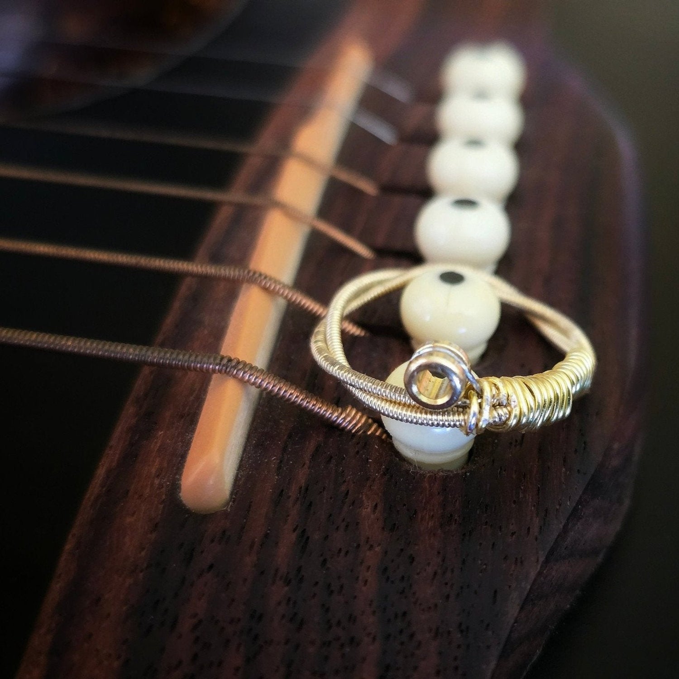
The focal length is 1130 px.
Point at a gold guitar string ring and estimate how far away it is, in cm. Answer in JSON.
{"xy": [472, 390], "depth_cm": 8.4}
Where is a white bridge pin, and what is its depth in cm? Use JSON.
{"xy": [450, 310], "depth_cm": 9.4}
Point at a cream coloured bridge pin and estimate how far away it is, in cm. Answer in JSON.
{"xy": [427, 438], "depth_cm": 8.7}
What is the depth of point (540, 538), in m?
0.086
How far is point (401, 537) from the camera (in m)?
0.086
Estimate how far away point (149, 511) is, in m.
0.088
